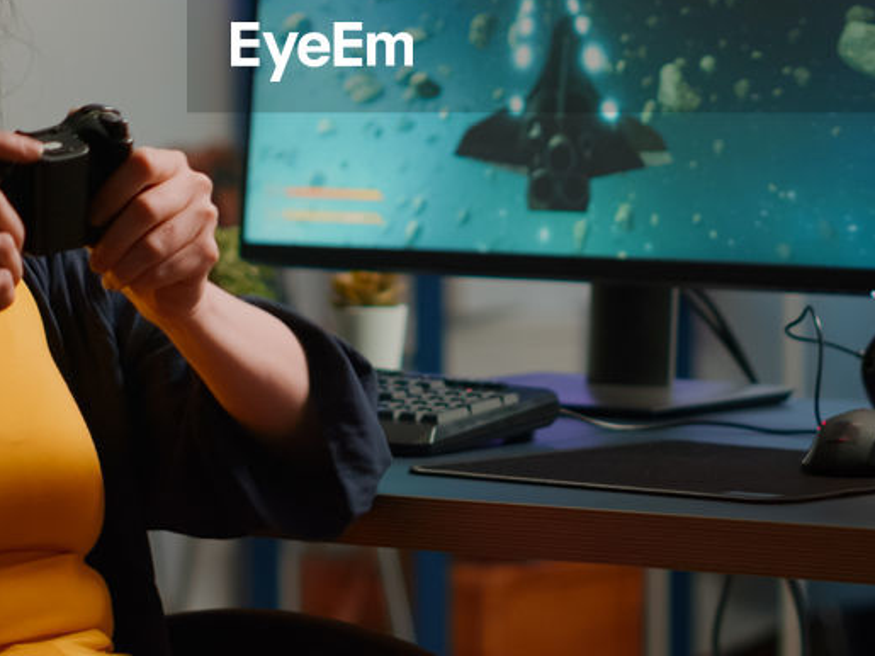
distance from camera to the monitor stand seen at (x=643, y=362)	273 centimetres
